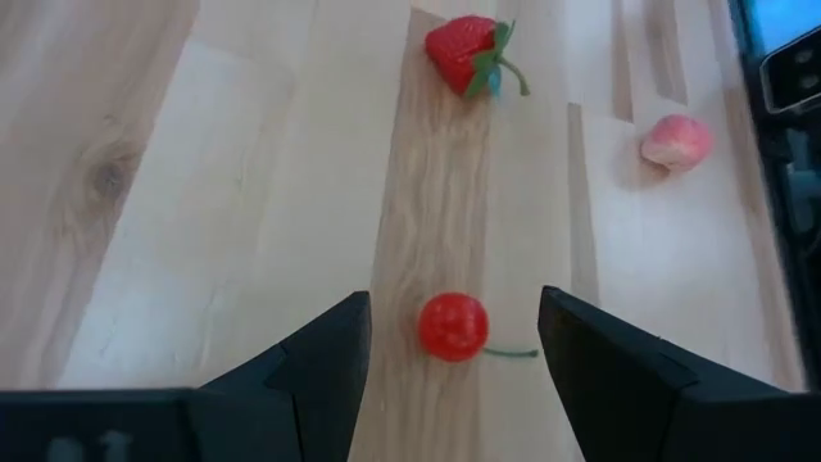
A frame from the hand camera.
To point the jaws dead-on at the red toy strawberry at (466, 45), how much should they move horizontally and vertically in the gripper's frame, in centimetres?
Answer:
right 1.2 centimetres / up 7.1 centimetres
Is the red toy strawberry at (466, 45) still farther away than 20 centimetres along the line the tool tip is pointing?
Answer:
no
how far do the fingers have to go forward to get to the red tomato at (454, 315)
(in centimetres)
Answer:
3.0 centimetres
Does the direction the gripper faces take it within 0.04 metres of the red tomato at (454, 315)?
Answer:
yes
